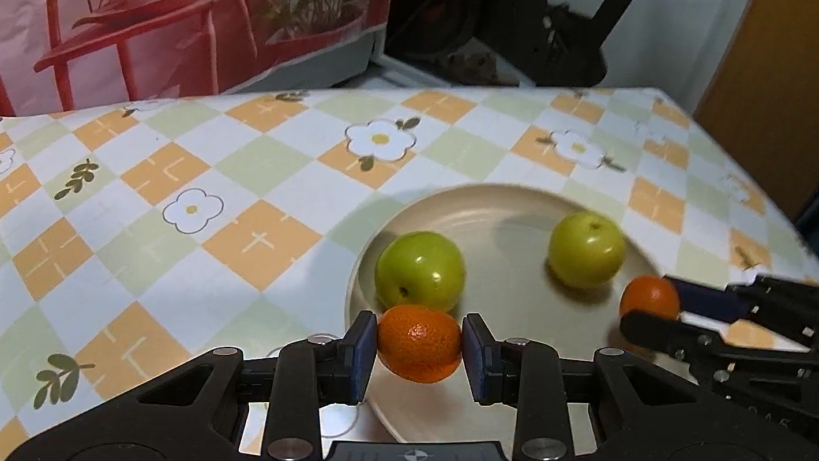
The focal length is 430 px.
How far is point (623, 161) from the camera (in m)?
0.374
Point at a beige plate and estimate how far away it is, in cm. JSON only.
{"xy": [500, 227], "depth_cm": 28.1}
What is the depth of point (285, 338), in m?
0.214
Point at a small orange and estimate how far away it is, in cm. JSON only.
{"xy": [417, 339], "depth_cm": 14.3}
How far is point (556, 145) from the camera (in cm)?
37.3
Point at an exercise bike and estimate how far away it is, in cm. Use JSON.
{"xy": [443, 3], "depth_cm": 116.9}
